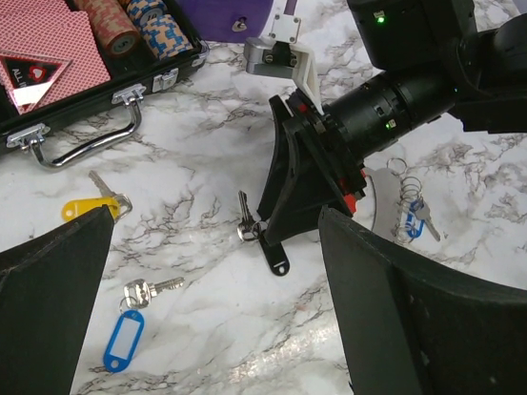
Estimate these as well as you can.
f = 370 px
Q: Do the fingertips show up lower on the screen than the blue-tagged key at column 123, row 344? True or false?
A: False.
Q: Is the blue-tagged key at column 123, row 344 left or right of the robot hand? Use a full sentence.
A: To line up with the blue-tagged key at column 123, row 344, the gripper must shift left.
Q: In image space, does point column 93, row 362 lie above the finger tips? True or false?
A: False.
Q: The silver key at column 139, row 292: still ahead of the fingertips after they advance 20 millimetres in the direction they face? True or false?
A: true
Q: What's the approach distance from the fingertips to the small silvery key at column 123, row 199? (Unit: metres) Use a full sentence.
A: The fingertips would come level with the small silvery key at column 123, row 199 after a forward move of 0.121 metres.
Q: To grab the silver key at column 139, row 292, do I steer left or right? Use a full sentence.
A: Relative to the gripper, the silver key at column 139, row 292 is on the left.
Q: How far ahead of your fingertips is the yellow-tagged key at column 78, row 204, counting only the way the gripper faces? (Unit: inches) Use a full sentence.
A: The fingertips would come level with the yellow-tagged key at column 78, row 204 after a forward move of 4.3 inches.
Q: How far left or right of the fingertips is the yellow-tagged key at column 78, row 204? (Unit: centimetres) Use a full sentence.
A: Taken left-right from the claw, the yellow-tagged key at column 78, row 204 is located 12.9 centimetres left.
